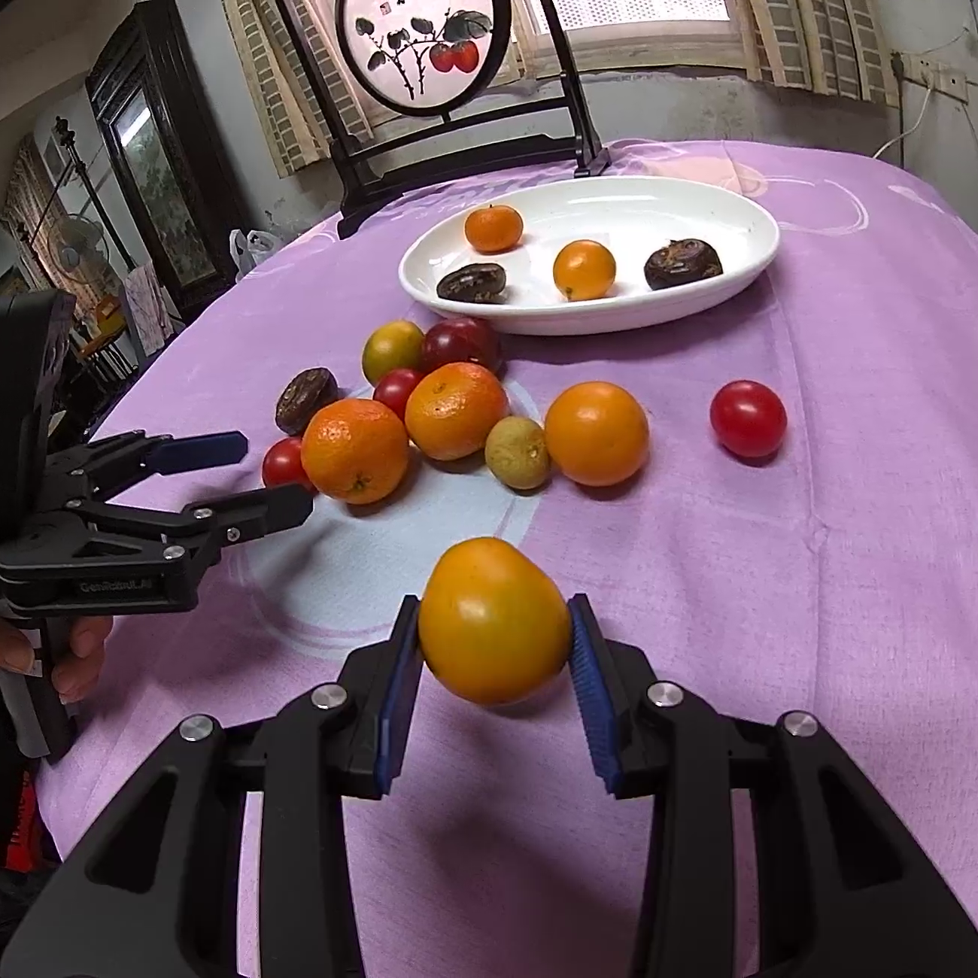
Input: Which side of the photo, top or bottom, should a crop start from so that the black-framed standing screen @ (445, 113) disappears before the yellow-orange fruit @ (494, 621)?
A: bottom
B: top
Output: B
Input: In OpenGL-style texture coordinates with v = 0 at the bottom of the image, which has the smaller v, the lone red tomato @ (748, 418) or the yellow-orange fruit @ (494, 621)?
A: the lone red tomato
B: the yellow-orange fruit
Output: B
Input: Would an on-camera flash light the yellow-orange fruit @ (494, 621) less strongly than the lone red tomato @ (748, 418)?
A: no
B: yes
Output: A
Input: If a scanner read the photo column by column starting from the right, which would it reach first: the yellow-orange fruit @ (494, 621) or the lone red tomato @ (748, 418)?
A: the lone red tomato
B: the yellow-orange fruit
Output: A
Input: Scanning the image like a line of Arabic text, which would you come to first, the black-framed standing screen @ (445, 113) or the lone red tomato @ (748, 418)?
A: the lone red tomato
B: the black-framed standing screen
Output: A
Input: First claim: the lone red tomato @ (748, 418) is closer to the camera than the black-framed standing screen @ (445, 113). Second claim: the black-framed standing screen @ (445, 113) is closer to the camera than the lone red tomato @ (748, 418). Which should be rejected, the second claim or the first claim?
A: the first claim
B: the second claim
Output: B
